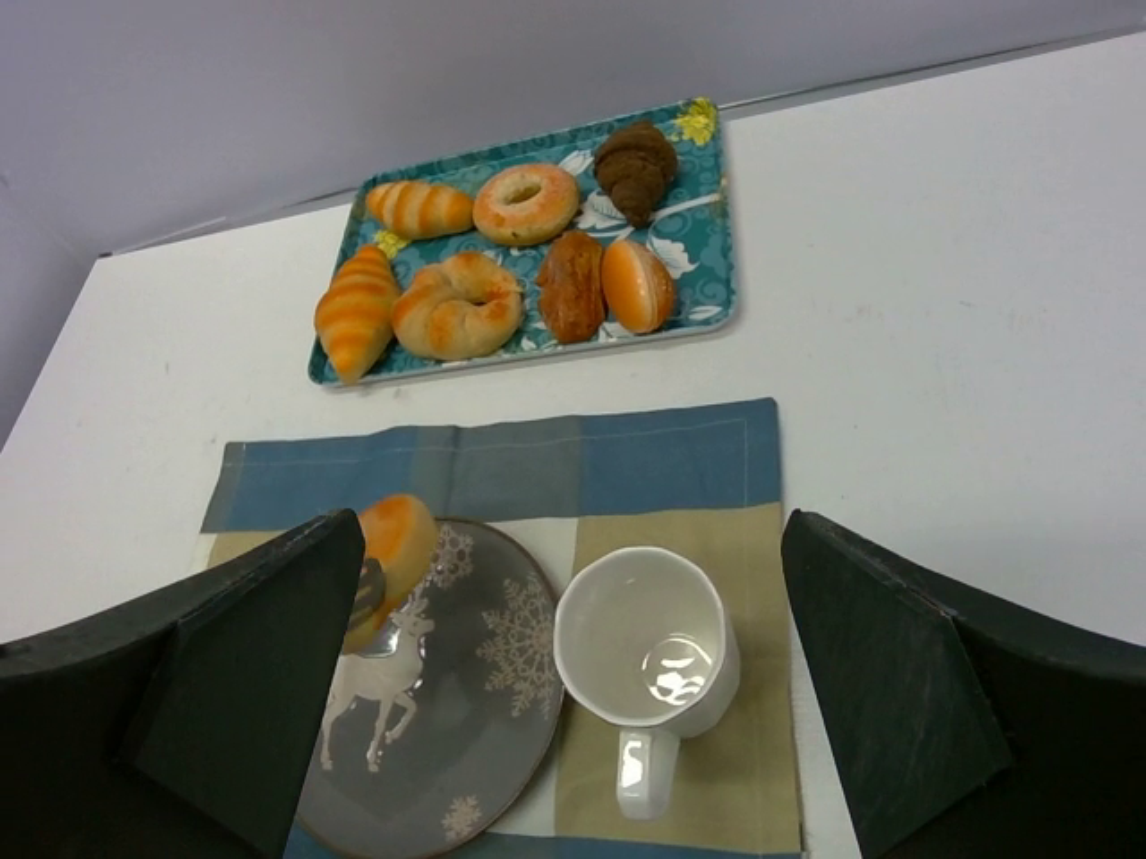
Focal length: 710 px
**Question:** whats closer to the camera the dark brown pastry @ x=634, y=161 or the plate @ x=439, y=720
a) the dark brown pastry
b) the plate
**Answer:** b

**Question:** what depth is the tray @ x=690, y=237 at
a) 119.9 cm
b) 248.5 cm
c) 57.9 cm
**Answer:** c

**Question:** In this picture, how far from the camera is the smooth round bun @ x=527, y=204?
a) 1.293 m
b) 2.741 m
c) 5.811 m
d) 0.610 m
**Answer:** d

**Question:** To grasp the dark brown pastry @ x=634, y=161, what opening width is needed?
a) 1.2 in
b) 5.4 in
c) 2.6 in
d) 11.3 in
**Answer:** c

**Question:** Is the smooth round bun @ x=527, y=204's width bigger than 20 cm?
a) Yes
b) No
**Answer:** b

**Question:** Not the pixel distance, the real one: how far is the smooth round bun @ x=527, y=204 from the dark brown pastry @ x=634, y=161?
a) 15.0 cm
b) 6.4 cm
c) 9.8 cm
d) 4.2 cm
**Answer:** c

